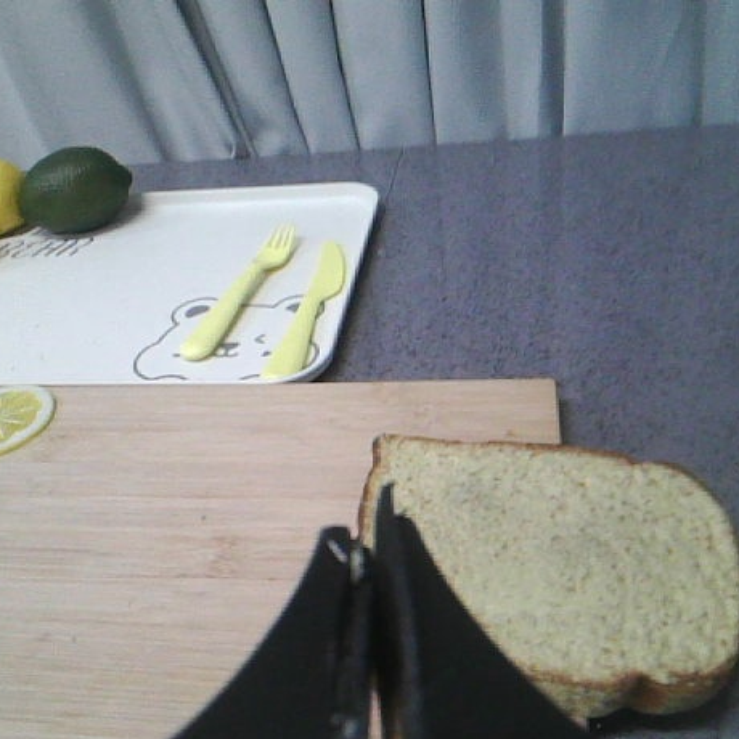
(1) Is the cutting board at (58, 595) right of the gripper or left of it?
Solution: left
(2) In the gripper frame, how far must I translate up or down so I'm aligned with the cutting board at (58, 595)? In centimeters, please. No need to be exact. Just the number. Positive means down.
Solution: 13
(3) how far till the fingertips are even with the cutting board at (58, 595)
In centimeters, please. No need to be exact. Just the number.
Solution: 18
